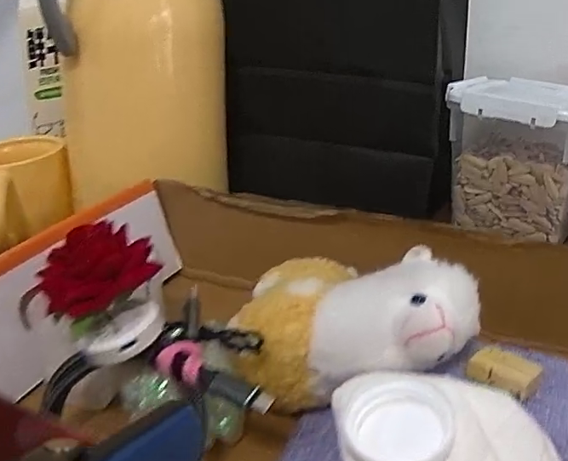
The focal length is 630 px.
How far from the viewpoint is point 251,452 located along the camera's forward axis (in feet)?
0.929

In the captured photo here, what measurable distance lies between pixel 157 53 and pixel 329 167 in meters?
0.187

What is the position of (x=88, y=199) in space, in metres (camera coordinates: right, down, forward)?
(-0.161, -0.026, 0.500)

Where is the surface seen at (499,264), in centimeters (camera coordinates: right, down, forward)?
(12.1, 1.9, 34.3)

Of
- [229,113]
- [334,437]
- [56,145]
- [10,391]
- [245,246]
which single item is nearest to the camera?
[334,437]

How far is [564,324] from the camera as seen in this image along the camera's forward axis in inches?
13.30

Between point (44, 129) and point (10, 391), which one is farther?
point (44, 129)

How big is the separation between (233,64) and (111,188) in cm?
17.4

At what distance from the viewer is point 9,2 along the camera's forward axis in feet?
2.665

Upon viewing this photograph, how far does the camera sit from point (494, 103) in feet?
1.476

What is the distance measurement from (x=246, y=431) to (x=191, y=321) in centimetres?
6.2

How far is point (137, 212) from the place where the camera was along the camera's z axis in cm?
41.7

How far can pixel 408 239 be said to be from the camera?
364 mm

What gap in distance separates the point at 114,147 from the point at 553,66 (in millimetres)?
398

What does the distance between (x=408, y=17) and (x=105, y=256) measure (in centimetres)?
32.5

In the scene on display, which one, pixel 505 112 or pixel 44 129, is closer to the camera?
pixel 505 112

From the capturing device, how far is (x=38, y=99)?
591 millimetres

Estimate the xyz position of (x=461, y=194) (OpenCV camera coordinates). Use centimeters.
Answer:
(14.4, -3.0, 50.2)

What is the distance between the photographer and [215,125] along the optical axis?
1.675 ft

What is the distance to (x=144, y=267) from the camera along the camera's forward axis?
0.277 metres

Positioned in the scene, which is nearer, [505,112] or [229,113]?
[505,112]

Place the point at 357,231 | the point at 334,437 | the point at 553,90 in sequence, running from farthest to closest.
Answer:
the point at 553,90, the point at 357,231, the point at 334,437

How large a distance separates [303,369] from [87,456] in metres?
0.181
